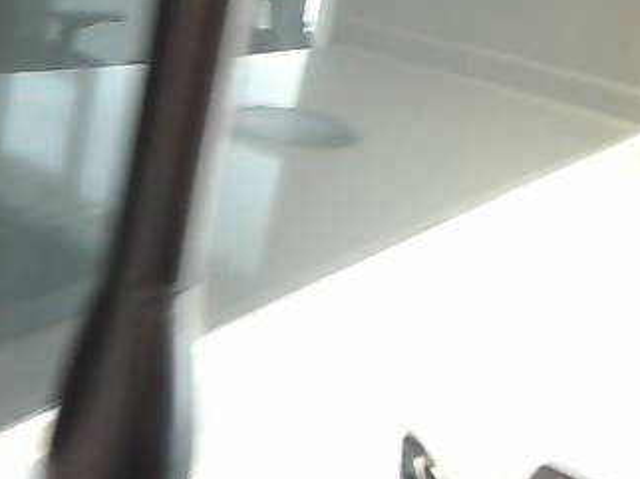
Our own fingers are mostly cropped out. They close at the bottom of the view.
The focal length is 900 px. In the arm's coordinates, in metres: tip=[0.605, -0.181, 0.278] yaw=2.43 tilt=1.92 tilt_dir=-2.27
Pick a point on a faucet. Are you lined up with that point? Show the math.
Faucet: at (187, 64)
Going straight down, the gripper lands: below the picture
Offset right in the picture ≈ -0.008 m
Offset up in the picture ≈ 0.118 m
Picture right, in the arm's axes = (cos(yaw), sin(yaw)) = (cos(2.43), sin(2.43)) = (-0.757, 0.653)
Picture up, in the arm's axes = (-sin(yaw), cos(yaw)) = (-0.653, -0.757)
Move = offset right × picture right + offset up × picture up = -0.008 × (-0.757, 0.653) + 0.118 × (-0.653, -0.757) = (-0.071, -0.095) m
Target = tip + move = (0.605, -0.181) + (-0.071, -0.095) = (0.534, -0.276) m
Distance to move = √((-0.071)² + (-0.095)²) = 0.119 m
Lined up (within 0.02 m)? 0.119 ≥ 0.02, so no
